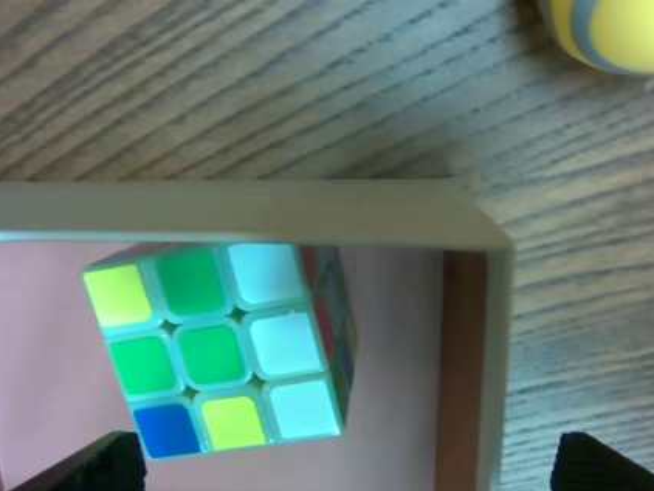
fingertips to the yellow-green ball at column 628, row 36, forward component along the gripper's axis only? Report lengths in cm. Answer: Estimated 5.1 cm.
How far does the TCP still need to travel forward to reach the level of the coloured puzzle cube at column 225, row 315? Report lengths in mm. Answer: Roughly 34 mm ahead of the tips.
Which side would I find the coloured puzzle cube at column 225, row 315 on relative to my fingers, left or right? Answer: left
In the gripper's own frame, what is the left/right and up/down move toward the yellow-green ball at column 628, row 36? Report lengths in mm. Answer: It's 63 mm right and 74 mm up in the gripper's frame.
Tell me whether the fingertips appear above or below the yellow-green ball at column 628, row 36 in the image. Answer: The fingertips appear below the yellow-green ball at column 628, row 36 in the image.
